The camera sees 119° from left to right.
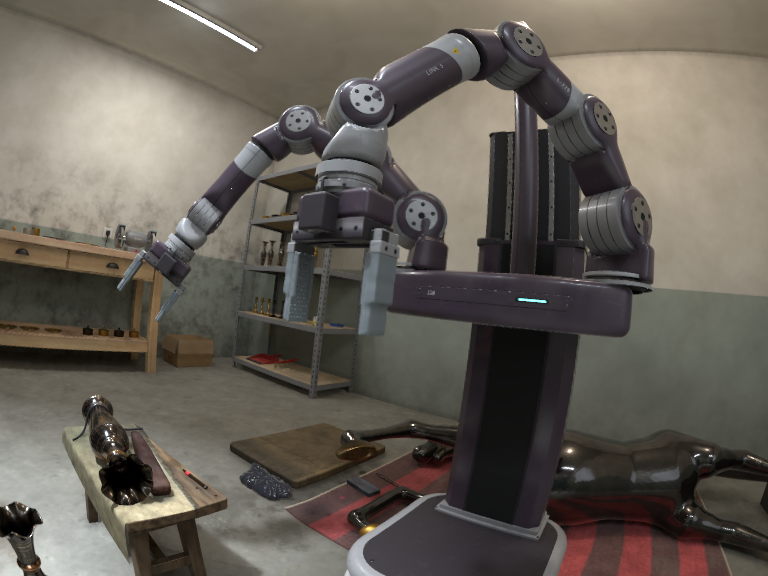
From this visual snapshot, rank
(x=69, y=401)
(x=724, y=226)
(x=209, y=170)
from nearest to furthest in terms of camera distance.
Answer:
(x=69, y=401)
(x=724, y=226)
(x=209, y=170)

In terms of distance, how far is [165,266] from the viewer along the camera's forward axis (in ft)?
2.080

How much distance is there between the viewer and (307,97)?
3322 millimetres

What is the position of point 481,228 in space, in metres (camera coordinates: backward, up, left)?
(-2.442, 0.406, -0.665)

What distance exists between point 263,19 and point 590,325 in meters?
2.886

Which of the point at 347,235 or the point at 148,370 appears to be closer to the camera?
the point at 347,235

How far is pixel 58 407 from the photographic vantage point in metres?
1.293

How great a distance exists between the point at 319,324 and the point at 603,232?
2261 mm

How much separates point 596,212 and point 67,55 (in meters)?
3.728

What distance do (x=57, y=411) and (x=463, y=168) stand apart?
2.953 meters

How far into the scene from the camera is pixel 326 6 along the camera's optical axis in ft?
6.587

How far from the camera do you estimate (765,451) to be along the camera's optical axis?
1.173 m

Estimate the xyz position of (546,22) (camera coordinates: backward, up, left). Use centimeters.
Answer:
(-185.4, 177.0, -108.3)

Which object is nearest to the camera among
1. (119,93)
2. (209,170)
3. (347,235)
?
(347,235)

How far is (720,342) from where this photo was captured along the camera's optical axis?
1.478 m

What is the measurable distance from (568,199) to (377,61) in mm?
2604

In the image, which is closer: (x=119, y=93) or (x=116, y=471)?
(x=116, y=471)

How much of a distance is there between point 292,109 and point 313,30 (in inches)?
89.22

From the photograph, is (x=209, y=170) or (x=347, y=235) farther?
(x=209, y=170)

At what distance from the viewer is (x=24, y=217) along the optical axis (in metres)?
1.835

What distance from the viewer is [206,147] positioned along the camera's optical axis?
316.7cm

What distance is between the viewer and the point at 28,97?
65.11 inches

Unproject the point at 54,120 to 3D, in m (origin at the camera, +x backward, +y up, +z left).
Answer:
(-1.901, 1.340, 2.636)
